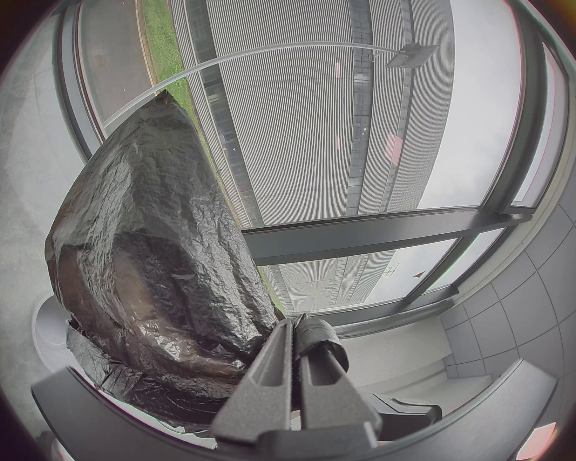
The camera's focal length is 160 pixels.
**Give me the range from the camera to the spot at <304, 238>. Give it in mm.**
709

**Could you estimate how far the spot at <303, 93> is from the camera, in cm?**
41.8

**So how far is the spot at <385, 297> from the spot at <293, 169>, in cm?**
156.4

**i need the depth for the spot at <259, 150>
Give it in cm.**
53.1

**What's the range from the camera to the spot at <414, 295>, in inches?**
54.9

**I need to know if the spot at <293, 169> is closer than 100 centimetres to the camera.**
Yes

